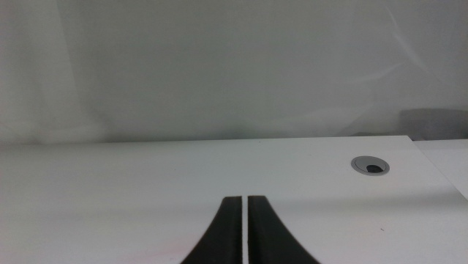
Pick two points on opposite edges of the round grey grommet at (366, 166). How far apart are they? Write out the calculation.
Real span ≈ 5.7 cm
Endpoints: (352, 166), (389, 166)
Apparent span = 389 − 352 = 37 px
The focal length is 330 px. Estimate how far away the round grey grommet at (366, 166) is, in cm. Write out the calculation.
Depth = focal length × real span / apparent span = 330 × 5.7 / 37 = 50.8 cm
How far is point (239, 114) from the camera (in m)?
0.603
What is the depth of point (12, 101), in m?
0.582
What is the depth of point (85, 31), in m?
0.526
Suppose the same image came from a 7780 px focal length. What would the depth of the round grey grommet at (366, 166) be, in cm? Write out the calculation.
Depth = focal length × real span / apparent span = 7780 × 5.7 / 37 = 1198.5 cm
